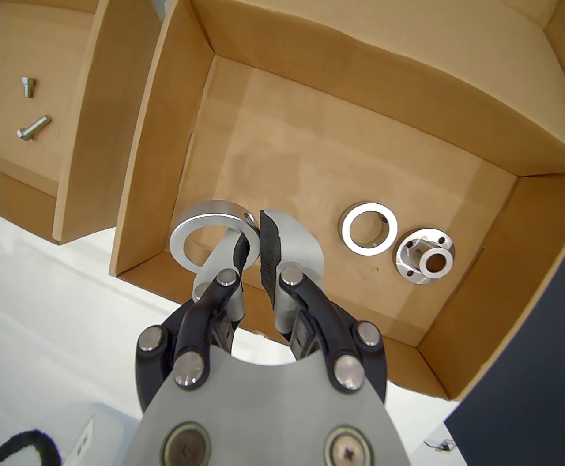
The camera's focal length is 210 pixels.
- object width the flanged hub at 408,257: 48 mm.
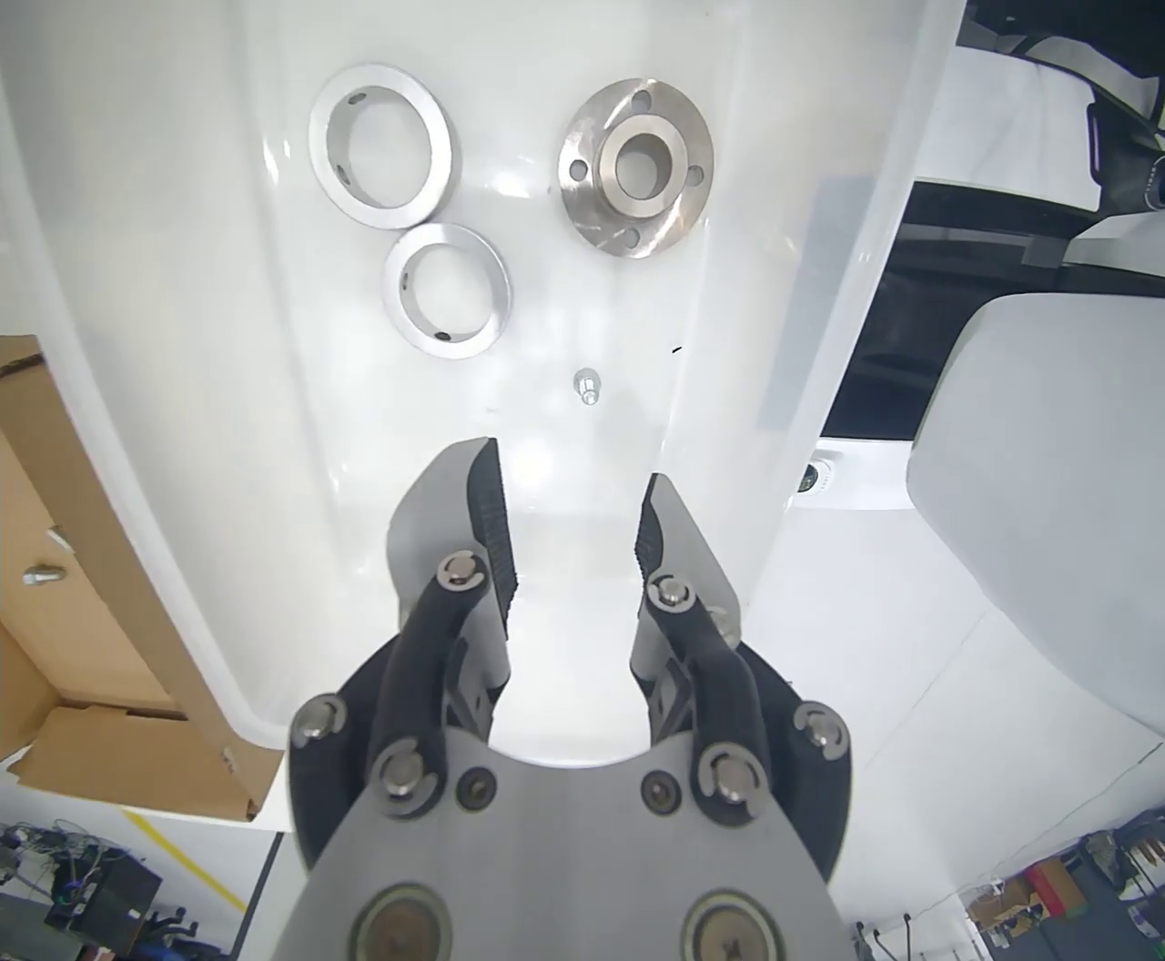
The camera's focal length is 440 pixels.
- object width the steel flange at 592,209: 57 mm.
